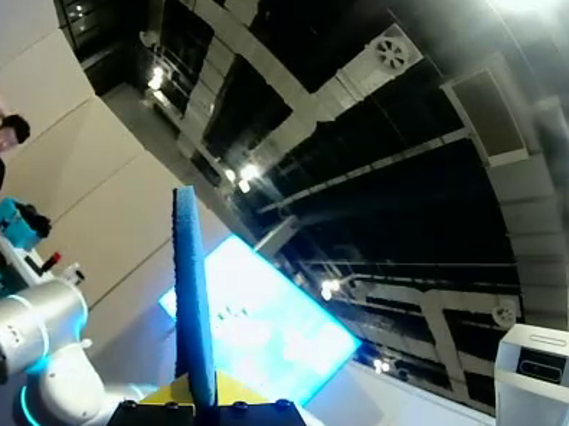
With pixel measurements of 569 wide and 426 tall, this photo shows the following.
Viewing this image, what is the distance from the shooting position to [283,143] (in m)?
5.146

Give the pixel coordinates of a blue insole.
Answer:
(190,313)

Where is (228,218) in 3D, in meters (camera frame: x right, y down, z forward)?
(-1.317, 0.115, 7.097)

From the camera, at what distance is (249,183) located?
6.467m

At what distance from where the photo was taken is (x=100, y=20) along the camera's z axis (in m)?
4.378

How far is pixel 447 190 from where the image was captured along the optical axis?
146.56 inches

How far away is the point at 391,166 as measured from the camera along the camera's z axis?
4.136 m

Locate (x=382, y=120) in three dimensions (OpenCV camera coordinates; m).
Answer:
(1.331, -1.229, 3.773)

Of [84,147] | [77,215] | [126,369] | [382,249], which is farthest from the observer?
[382,249]

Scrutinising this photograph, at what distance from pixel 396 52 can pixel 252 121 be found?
300.7 cm

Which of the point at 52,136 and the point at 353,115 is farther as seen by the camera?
the point at 353,115

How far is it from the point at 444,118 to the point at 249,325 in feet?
10.477

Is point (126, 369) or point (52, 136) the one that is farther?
point (52, 136)

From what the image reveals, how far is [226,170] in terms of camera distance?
6660mm

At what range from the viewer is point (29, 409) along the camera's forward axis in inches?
8.72

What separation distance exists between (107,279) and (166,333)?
57.5cm

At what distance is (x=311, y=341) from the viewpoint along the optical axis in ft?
4.853

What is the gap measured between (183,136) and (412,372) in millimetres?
7673
